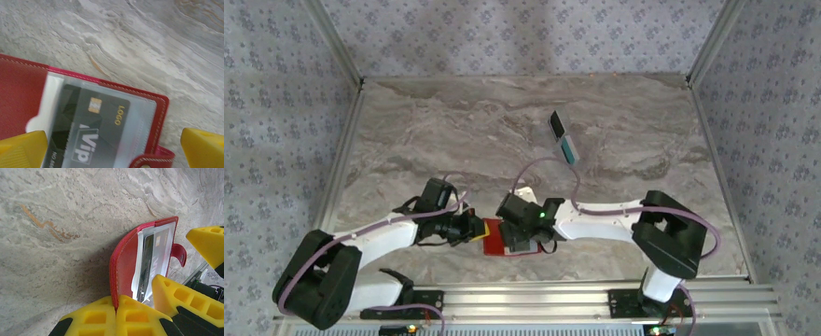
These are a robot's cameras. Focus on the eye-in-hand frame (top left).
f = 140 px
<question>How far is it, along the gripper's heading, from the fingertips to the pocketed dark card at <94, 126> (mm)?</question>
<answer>13mm.</answer>
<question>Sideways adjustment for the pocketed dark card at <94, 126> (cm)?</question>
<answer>1.5cm to the left.</answer>
